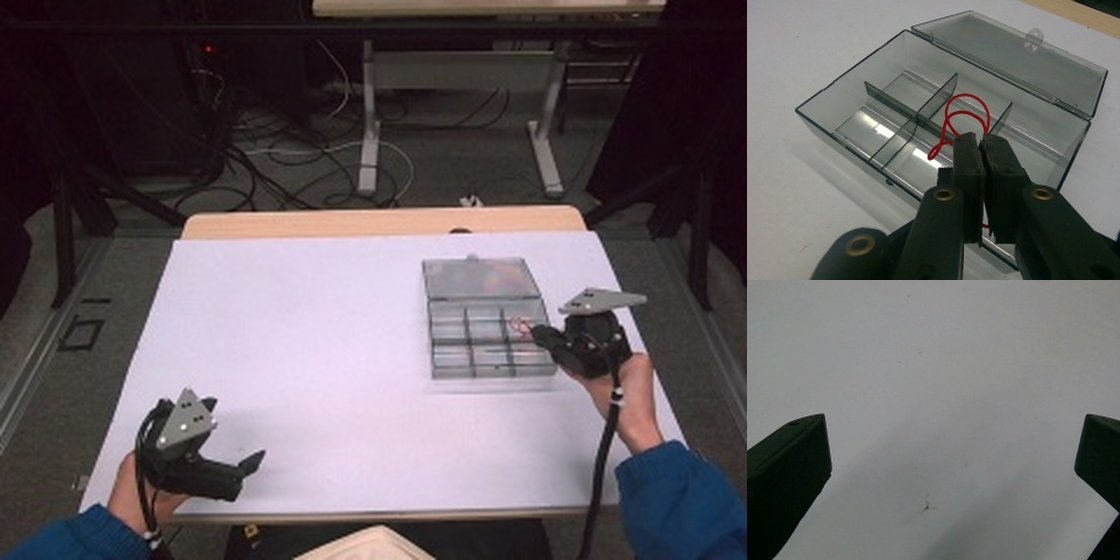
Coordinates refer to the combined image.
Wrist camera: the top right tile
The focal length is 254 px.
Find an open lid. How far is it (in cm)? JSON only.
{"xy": [1013, 55], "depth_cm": 29.2}
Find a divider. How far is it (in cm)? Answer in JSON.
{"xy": [934, 102], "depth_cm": 22.5}
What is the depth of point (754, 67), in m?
0.262
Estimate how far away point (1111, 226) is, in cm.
19.3
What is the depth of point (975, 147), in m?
0.096
